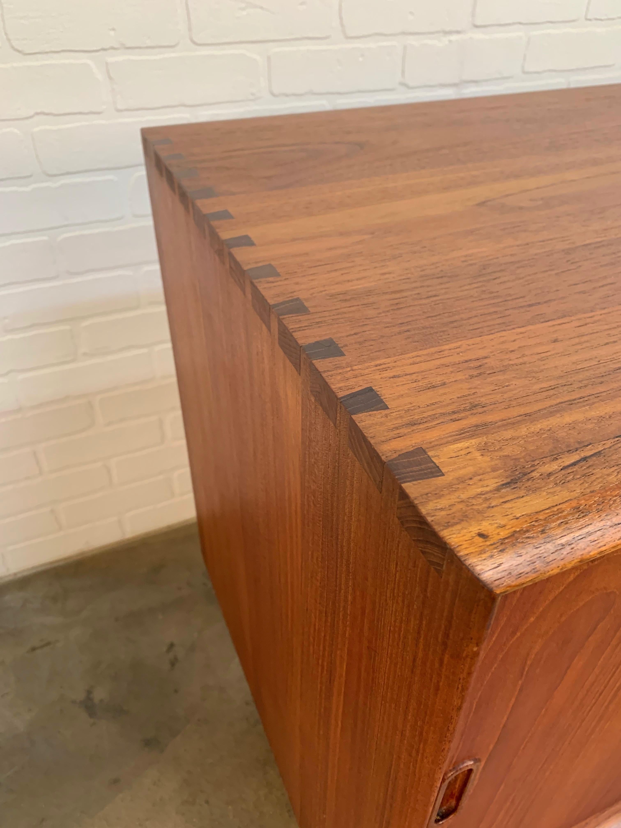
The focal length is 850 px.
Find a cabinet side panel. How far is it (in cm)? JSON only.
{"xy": [242, 466], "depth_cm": 90.5}
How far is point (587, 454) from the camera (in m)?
0.557
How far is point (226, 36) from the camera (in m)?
1.064
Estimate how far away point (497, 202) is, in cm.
82.0
